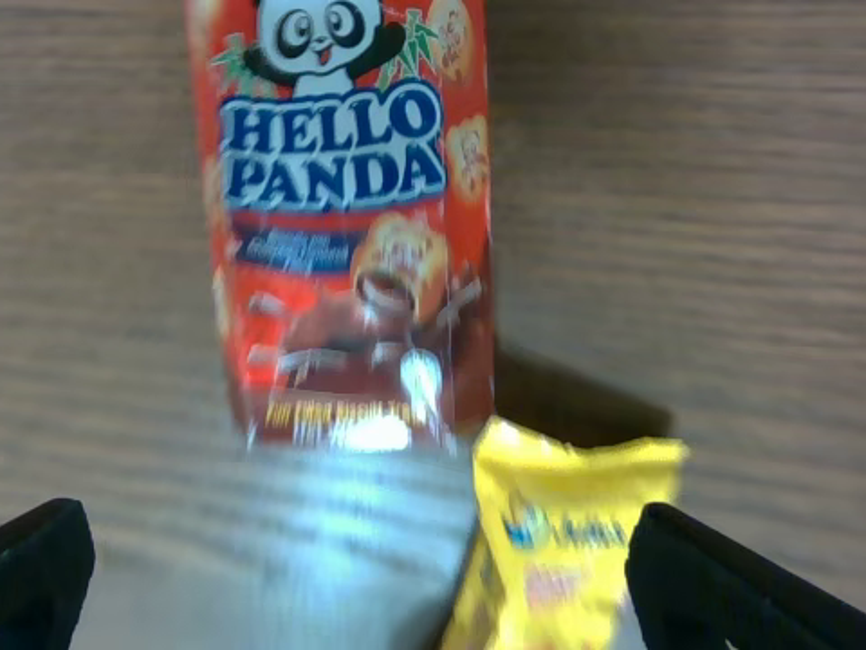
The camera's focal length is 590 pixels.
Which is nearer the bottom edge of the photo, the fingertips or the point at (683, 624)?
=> The point at (683, 624).
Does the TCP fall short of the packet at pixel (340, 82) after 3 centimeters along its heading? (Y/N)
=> Y.
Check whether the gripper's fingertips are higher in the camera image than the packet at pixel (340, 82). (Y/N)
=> N.
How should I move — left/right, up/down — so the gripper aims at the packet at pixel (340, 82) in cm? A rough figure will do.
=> 0 to the left and 6 up
